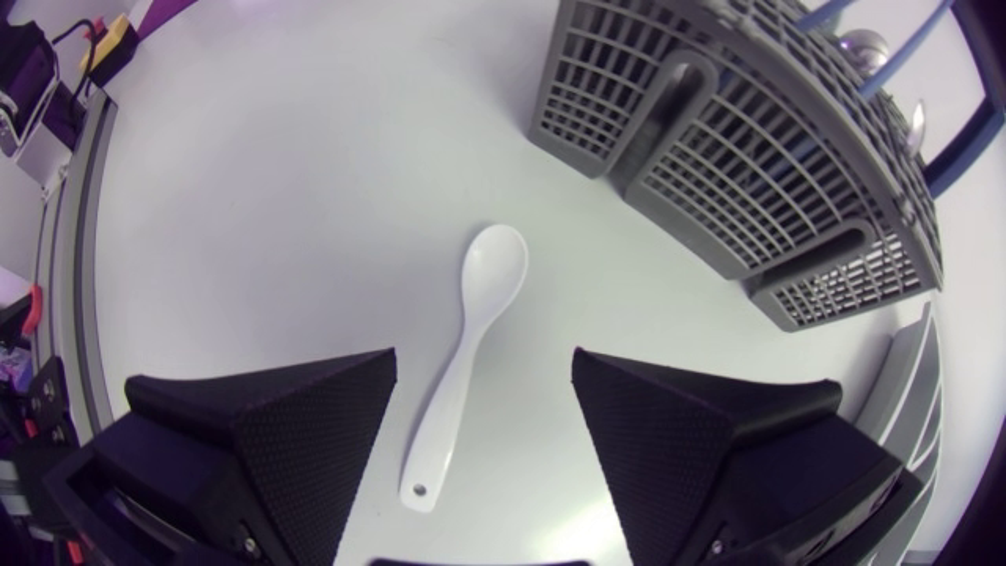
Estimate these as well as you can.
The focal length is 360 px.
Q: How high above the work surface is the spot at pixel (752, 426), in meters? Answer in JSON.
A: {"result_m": 0.115}
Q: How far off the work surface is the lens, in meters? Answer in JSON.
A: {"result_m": 0.157}
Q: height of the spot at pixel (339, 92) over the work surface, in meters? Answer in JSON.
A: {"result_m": 0.000}
